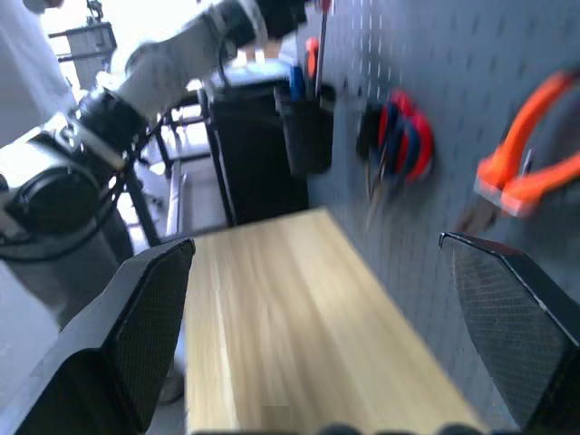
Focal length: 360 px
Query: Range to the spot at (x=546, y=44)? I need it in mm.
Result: 198 mm
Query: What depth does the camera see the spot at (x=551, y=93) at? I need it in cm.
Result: 19.1 cm
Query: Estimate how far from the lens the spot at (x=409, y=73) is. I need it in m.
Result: 0.324 m
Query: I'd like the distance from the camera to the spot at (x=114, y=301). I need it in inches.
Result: 2.7 in
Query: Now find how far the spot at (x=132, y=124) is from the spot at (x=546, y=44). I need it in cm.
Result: 30.6 cm
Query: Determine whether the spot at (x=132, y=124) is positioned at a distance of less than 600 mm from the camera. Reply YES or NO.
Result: YES
